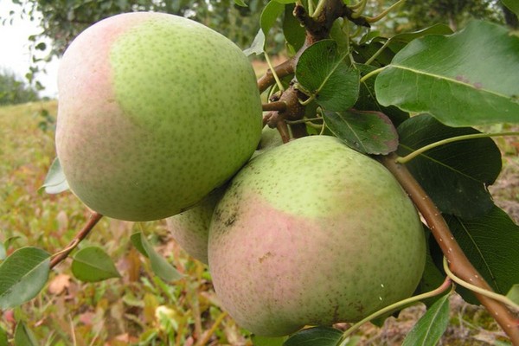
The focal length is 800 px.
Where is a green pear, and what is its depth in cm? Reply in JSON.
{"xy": [312, 238], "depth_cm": 27.3}
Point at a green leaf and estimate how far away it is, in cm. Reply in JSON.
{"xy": [451, 165], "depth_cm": 31.0}
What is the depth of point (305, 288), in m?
0.273
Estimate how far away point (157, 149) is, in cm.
28.5
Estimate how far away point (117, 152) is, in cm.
28.4
